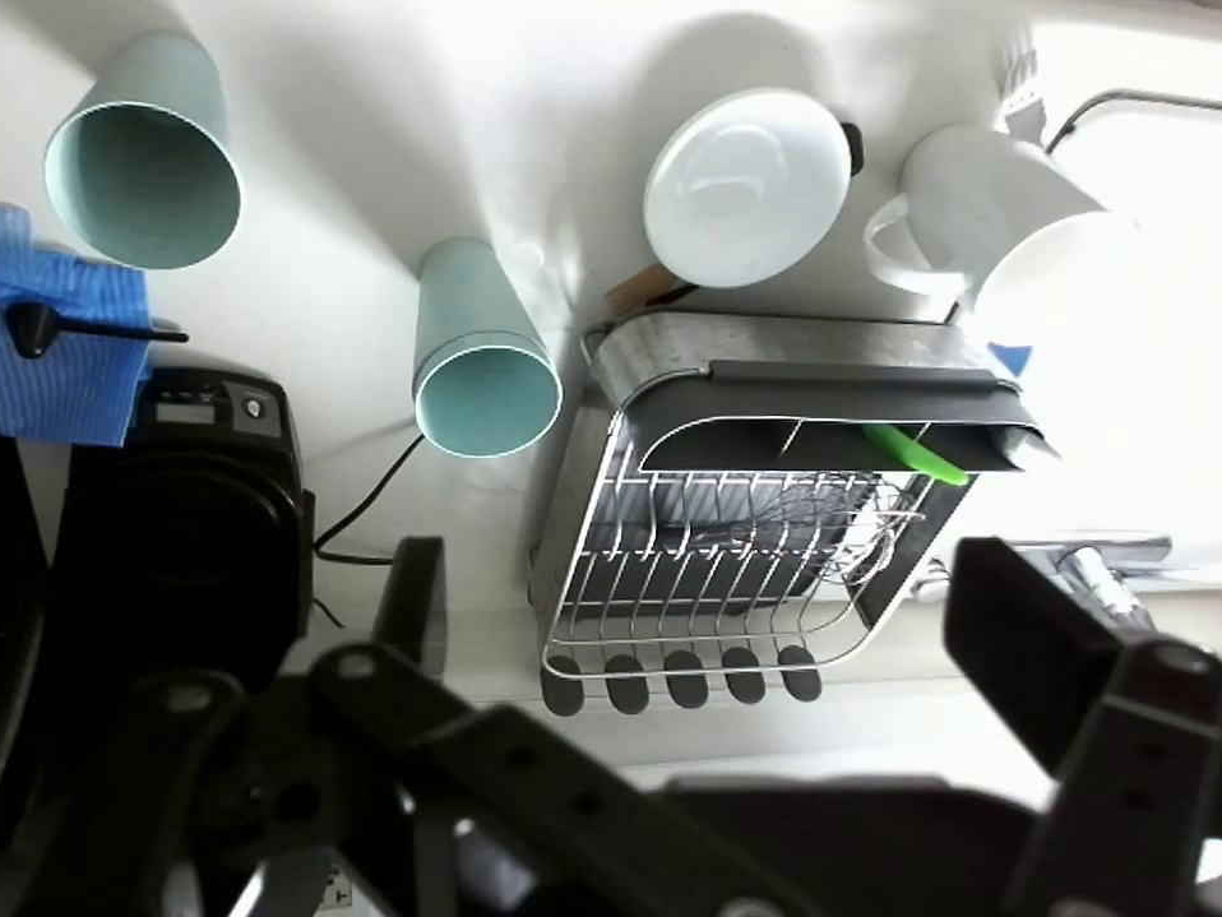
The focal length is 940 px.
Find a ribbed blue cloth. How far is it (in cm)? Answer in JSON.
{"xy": [59, 398], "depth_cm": 63.7}
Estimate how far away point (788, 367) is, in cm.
60.2
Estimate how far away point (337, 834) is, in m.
0.116
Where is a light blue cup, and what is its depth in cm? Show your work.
Location: (484, 373)
Endpoints: (416, 348), (544, 348)
Size in the image = 544 - 416 = 128 px
Real size ≈ 7.5 cm
Distance = focal length * real size / size in the image = 940 * 7.5 / 128 = 55.1 cm
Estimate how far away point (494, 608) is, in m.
0.917
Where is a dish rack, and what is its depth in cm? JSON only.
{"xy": [739, 536], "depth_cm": 78.0}
